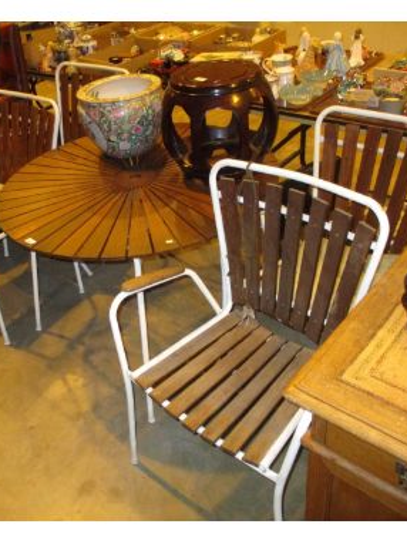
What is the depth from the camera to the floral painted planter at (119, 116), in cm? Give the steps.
Edge pixels: (77, 111), (162, 111)
Real size across the line of sight ~ 29.4 cm
Size in pixels = 162 - 77 = 85 px
Focal length ~ 480 px
Depth = focal length * real size / size in pixels = 480 * 29.4 / 85 = 166.0 cm
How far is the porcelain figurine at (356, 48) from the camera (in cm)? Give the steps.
Edge pixels: (356, 28), (356, 68)
Real size across the line of sight ~ 19.4 cm
Size in pixels = 68 - 28 = 40 px
Depth = focal length * real size / size in pixels = 480 * 19.4 / 40 = 232.8 cm
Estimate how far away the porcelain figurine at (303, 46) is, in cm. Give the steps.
Edge pixels: (307, 29), (298, 65)
Real size across the line of sight ~ 18.9 cm
Size in pixels = sqrt((307 - 298)**2 + (65 - 29)**2) = 37 px
Depth = focal length * real size / size in pixels = 480 * 18.9 / 37 = 245.2 cm
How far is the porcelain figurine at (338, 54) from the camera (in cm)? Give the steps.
Edge pixels: (338, 31), (336, 77)
Real size across the line of sight ~ 21.5 cm
Size in pixels = sqrt((338 - 336)**2 + (77 - 31)**2) = 46 px
Depth = focal length * real size / size in pixels = 480 * 21.5 / 46 = 224.3 cm
